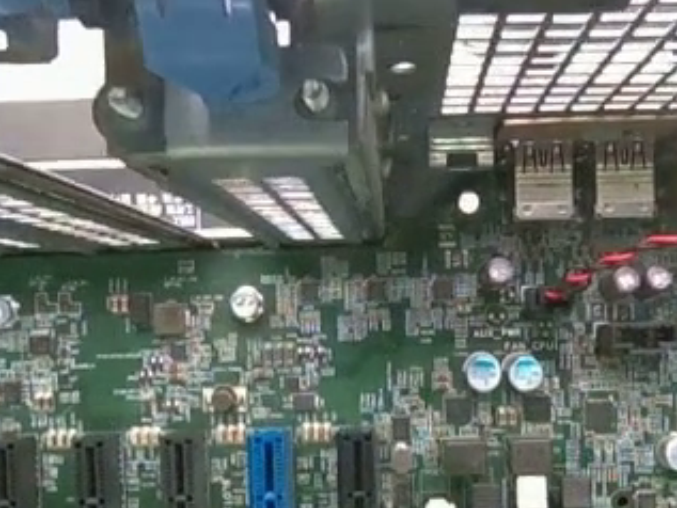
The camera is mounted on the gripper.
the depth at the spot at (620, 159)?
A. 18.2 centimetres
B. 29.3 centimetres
A
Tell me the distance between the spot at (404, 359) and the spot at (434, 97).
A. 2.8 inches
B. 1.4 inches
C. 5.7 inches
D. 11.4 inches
A
